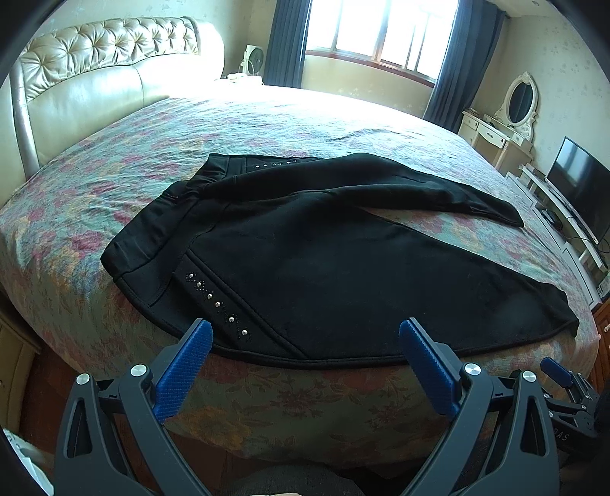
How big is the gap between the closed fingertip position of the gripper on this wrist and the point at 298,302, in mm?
98

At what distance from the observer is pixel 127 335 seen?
173 millimetres

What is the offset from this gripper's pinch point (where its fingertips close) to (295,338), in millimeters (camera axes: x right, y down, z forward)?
(-9, 41, 72)

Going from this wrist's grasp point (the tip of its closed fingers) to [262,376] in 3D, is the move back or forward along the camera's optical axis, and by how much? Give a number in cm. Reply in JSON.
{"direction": "forward", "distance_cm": 5.2}

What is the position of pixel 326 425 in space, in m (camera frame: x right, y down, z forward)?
(0.018, 0.144, 0.157)

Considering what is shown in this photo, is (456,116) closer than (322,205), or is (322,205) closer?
(322,205)

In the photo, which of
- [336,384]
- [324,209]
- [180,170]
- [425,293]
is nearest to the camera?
[336,384]

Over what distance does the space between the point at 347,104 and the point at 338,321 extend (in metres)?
1.297

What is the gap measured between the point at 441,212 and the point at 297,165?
297 mm

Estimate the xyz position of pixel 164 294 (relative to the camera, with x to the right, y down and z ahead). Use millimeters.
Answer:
(-143, 40, 203)

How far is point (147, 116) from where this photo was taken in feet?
2.204

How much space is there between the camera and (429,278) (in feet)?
0.922

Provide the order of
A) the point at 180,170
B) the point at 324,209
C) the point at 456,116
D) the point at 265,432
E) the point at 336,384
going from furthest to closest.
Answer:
the point at 456,116 → the point at 180,170 → the point at 324,209 → the point at 336,384 → the point at 265,432

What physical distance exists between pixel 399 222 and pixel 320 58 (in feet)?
10.165

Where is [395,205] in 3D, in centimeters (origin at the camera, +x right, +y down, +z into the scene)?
(15.6, -8.5, 37.6)

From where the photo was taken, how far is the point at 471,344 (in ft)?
0.715

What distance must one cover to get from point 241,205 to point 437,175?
0.576 meters

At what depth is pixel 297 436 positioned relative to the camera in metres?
0.148

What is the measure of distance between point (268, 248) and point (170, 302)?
12.0 cm

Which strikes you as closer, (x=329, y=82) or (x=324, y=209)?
(x=324, y=209)

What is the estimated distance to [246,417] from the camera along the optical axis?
0.500 feet

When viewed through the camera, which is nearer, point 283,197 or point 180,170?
point 283,197

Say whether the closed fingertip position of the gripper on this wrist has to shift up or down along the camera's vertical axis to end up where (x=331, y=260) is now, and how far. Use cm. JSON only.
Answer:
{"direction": "up", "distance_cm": 2.8}

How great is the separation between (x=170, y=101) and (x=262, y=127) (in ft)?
2.295

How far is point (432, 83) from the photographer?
215.9cm

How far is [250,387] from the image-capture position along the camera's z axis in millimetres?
173

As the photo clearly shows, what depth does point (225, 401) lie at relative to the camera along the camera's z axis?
0.159 meters
